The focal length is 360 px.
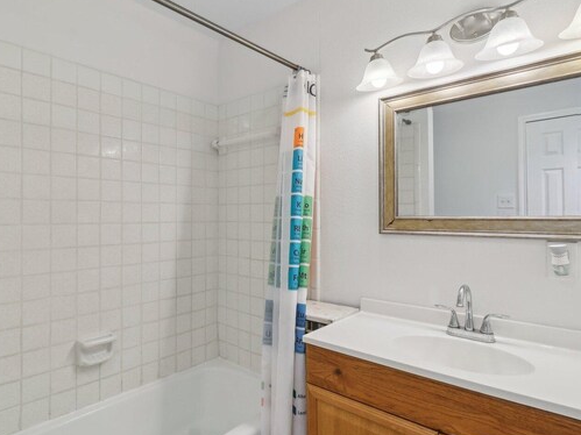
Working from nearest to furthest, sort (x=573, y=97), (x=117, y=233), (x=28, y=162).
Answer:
(x=573, y=97), (x=28, y=162), (x=117, y=233)

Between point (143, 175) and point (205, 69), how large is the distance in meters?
0.85

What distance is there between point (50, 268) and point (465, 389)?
170cm

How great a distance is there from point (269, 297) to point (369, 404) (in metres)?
0.63

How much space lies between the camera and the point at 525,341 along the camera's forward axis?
135cm

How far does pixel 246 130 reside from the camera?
2224mm

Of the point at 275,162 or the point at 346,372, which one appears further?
the point at 275,162

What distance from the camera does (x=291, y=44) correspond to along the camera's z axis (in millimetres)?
2014

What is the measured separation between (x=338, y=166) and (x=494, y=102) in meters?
0.69

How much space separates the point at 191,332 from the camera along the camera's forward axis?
2.22 metres

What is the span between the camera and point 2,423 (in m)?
1.46

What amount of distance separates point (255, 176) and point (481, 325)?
1353 mm

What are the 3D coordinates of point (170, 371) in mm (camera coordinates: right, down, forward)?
(-707, 904, 2098)

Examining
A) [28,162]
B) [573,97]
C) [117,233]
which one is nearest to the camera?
[573,97]

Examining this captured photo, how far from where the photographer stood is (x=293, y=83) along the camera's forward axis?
1.72m

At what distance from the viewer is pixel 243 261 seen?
2.23 metres

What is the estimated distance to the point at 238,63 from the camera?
2275 mm

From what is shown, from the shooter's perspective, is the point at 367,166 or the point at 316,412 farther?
the point at 367,166

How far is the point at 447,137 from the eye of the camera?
153cm

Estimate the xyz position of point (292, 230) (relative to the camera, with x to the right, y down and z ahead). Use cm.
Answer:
(1, 6, 162)

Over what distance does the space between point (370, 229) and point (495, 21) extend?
3.05ft

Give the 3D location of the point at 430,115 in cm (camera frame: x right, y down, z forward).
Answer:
(58, -43, 157)

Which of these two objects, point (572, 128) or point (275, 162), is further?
point (275, 162)
